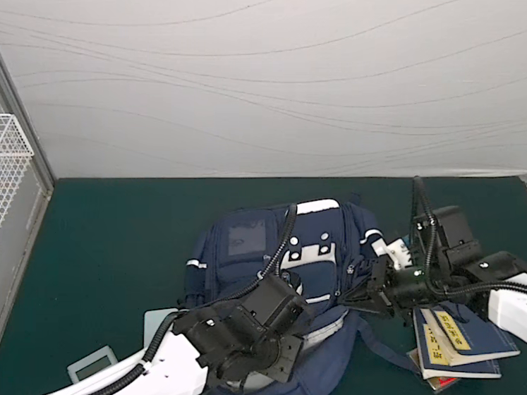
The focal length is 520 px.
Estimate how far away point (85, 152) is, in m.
1.20
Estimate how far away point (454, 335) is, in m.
0.92
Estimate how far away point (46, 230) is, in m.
1.16
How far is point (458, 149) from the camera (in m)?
1.22
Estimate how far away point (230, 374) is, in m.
0.56
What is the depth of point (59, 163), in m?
1.22
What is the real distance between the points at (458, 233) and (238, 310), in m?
0.31
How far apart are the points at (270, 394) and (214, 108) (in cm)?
61.1
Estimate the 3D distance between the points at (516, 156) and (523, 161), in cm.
3.2
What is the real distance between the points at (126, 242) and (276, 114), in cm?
43.0
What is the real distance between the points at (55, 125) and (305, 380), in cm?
78.7
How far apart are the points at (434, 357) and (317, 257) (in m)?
0.27
